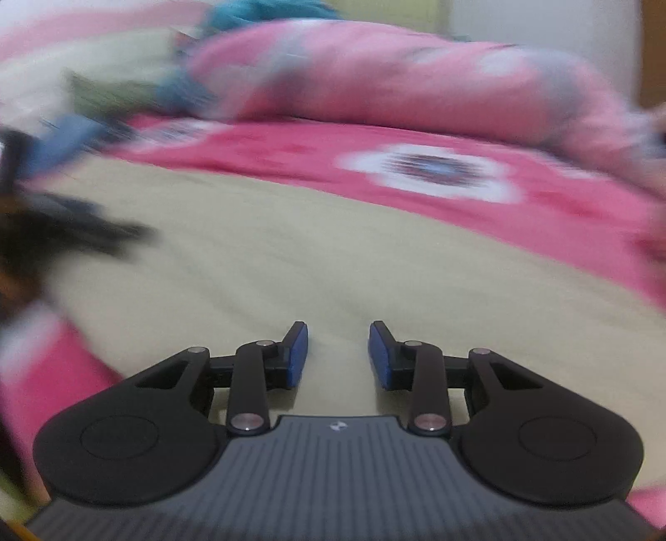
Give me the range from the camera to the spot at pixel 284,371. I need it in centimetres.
I'd say 9.1 centimetres.

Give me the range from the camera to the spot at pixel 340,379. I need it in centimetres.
I'd say 13.5 centimetres.

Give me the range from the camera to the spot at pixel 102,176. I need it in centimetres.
I'd say 35.5 centimetres.

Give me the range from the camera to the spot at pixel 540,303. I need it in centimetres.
I'd say 19.3 centimetres.

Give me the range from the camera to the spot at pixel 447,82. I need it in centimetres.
I'd say 53.7 centimetres.

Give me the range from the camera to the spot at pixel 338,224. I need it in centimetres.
I'd say 26.3 centimetres.

